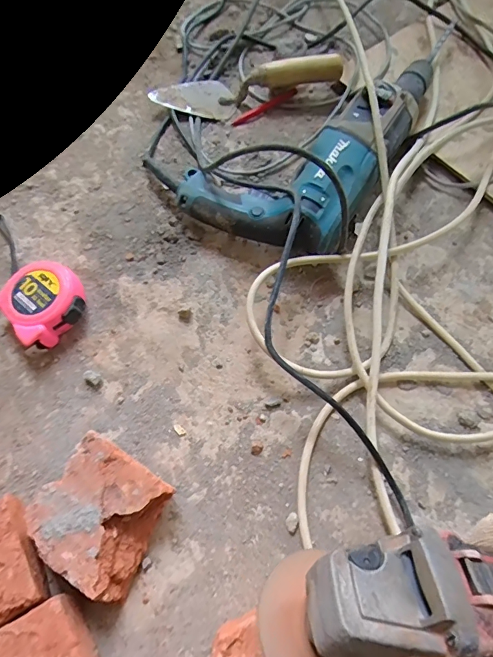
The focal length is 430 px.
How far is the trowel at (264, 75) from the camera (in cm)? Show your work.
Opposite edges: (156, 104), (343, 59)
Real span ≈ 27.7 cm
Span in pixels = √((343 − 156)² + (104 − 59)²) = 192 px
Depth = focal length × real span / span in pixels = 430 × 27.7 / 192 = 62.0 cm
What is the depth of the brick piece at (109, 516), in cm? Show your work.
Opposite edges: (141, 464), (57, 574)
Real span ≈ 13.0 cm
Span in pixels = √((141 − 57)² + (574 − 464)²) = 138 px
Depth = focal length × real span / span in pixels = 430 × 13.0 / 138 = 40.5 cm
